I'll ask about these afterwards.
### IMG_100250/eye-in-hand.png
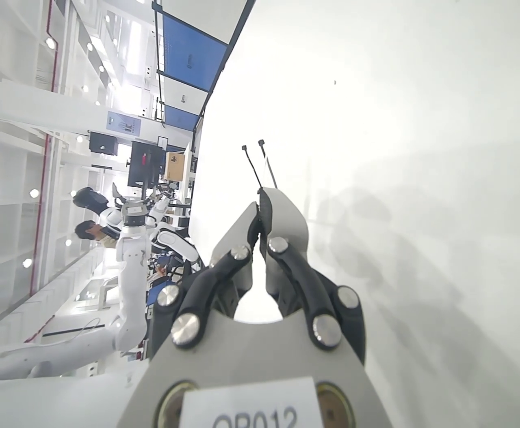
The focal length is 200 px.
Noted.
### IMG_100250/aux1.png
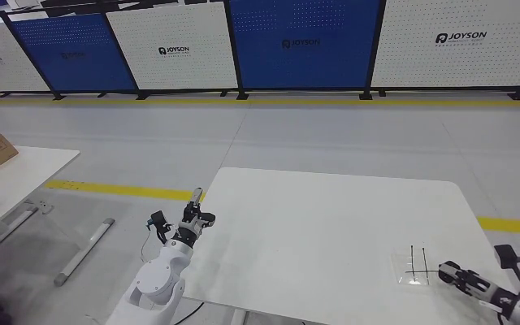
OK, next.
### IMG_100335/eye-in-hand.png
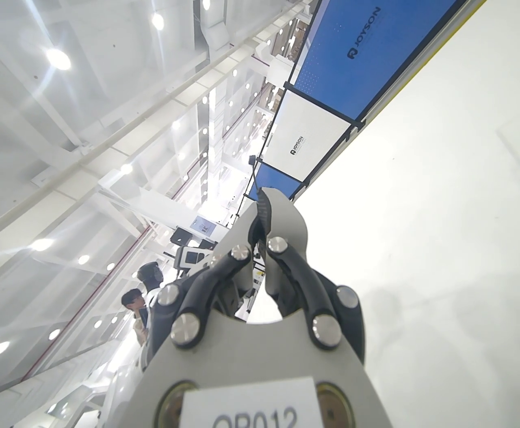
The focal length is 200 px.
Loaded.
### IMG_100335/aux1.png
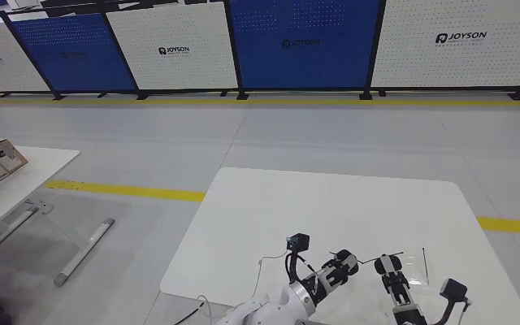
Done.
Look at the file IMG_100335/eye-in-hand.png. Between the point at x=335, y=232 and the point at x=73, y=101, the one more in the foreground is the point at x=335, y=232.
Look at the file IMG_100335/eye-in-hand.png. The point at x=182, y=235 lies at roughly 5.83 meters from the camera.
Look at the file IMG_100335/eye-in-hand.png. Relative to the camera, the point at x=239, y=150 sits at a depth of 9.31 meters.
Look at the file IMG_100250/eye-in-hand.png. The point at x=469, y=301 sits 0.07 meters from the camera.
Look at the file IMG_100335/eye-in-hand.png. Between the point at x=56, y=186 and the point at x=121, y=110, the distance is 3.18 meters.
